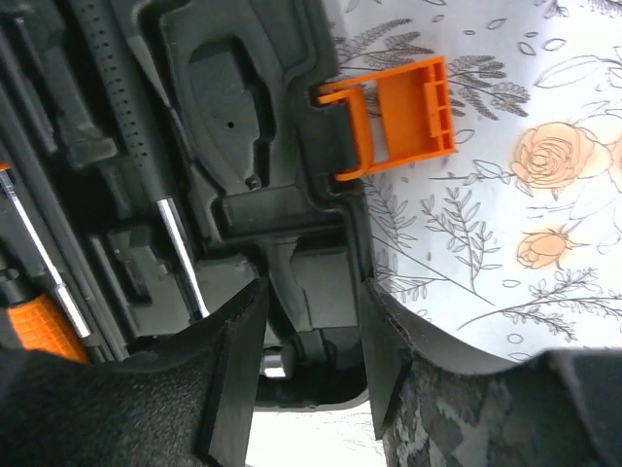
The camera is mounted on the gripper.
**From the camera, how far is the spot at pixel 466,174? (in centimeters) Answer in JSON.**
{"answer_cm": 15.8}

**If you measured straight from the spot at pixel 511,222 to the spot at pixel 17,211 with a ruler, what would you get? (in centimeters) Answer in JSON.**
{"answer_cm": 23.2}

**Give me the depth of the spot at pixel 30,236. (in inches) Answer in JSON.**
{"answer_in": 7.5}

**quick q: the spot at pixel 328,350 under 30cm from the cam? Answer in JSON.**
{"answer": true}

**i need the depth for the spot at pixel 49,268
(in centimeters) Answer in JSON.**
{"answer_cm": 19.7}

